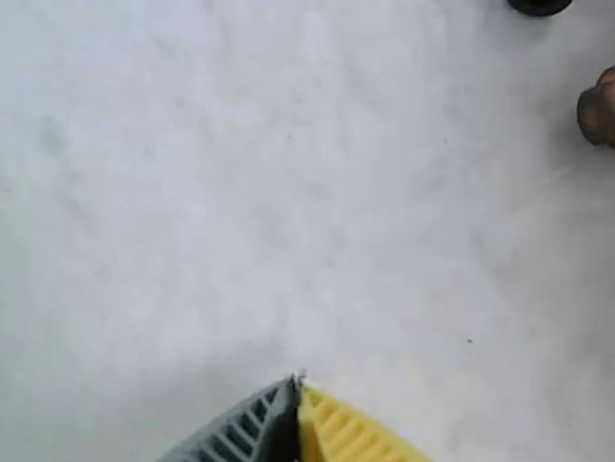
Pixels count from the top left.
Checking: how far is the point at (240, 348) from my camera right now?
(a) 1489 mm
(b) 320 mm
(c) 149 mm
(d) 691 mm
-> c
Need depth of the point at (494, 148) from the camera.
(a) 334 mm
(b) 159 mm
-> b
Which lies at the greater depth: the point at (516, 377) or the point at (45, 162)?
(a) the point at (45, 162)
(b) the point at (516, 377)
-> a
